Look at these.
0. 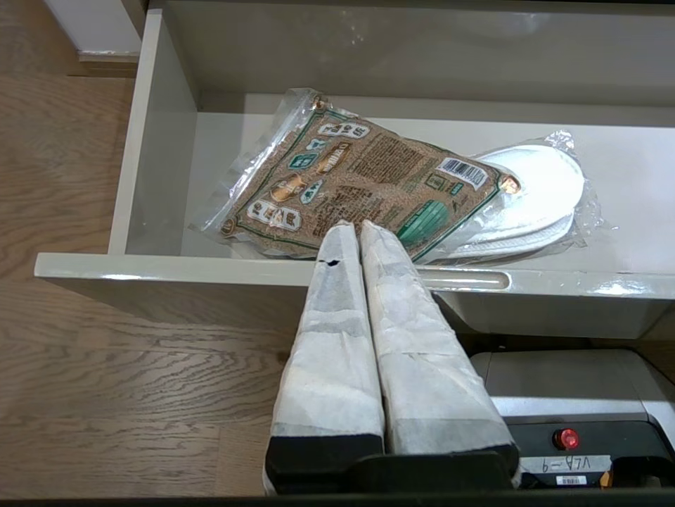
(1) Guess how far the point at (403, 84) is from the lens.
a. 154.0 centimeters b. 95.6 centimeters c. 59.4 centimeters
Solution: c. 59.4 centimeters
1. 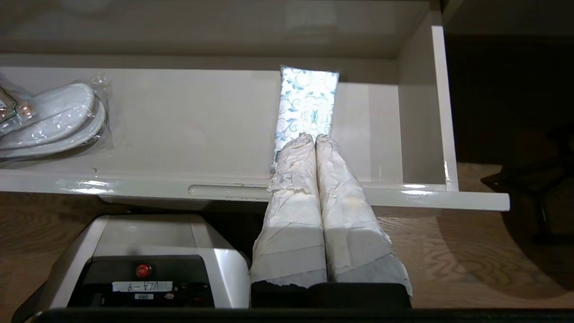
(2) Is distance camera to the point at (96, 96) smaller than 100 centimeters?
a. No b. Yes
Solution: b. Yes
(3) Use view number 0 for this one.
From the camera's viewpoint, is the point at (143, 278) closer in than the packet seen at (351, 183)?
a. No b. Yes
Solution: b. Yes
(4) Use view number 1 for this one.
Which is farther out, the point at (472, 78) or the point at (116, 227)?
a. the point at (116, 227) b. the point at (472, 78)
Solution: b. the point at (472, 78)
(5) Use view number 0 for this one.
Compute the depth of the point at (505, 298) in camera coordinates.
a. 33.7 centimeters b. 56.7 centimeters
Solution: a. 33.7 centimeters
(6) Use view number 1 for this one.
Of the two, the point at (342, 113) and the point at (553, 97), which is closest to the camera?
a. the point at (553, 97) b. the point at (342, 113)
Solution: b. the point at (342, 113)
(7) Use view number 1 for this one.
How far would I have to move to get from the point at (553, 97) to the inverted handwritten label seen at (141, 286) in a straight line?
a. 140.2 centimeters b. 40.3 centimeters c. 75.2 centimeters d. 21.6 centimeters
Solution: a. 140.2 centimeters
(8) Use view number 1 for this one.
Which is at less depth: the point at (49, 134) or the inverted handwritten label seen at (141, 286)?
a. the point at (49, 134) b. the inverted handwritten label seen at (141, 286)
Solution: a. the point at (49, 134)
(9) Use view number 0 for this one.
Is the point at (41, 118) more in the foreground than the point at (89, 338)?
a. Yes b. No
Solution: b. No
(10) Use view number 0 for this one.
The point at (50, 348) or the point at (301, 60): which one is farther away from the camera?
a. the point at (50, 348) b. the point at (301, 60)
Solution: a. the point at (50, 348)
